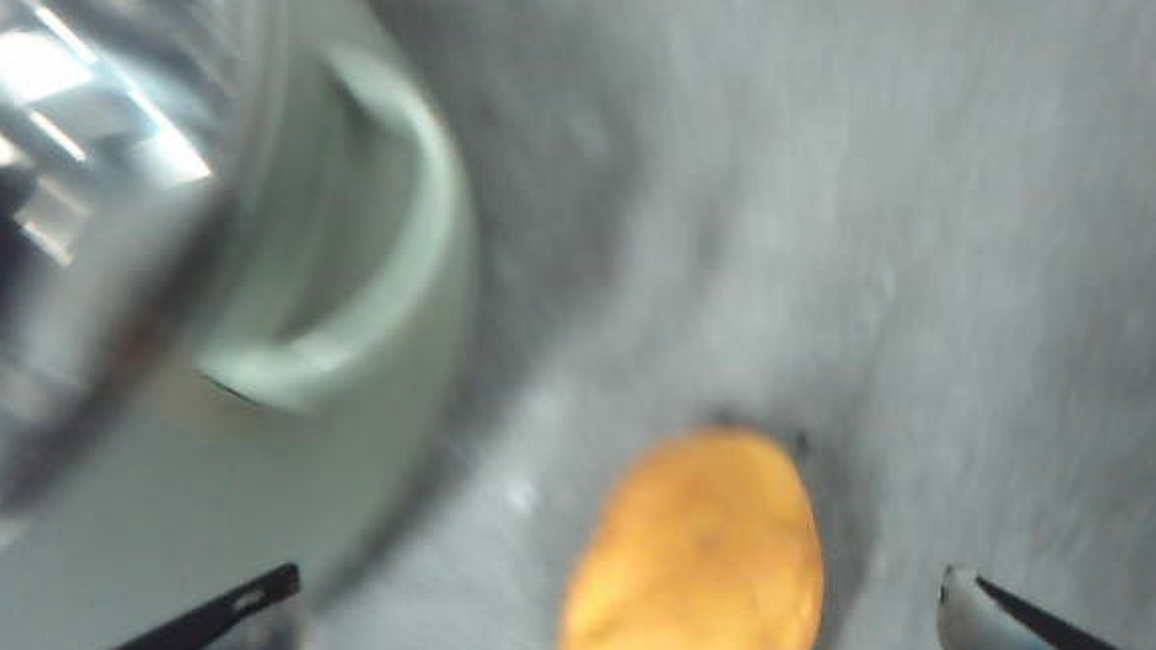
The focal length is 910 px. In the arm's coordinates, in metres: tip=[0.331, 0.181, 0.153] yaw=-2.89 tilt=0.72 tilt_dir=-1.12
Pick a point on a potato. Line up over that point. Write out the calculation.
Potato: at (699, 582)
Where the gripper would land: (688, 642)
Offset right in the picture ≈ 0.003 m
Offset up in the picture ≈ 0.015 m
Picture right, in the arm's axes = (cos(yaw), sin(yaw)) = (cos(-2.89), sin(-2.89)) = (-0.969, -0.249)
Picture up, in the arm's axes = (-sin(yaw), cos(yaw)) = (0.249, -0.969)
Move = offset right * picture right + offset up * picture up = 0.003 * (-0.969, -0.249) + 0.015 * (0.249, -0.969) = (0.001, -0.015) m
Target = tip + move = (0.331, 0.181) + (0.001, -0.015) = (0.332, 0.166) m
Length of the move = sqrt(0.001^2 + (-0.015)^2) = 0.015 m
Lined up already (within 0.02 m)? 0.015 < 0.02, so yes
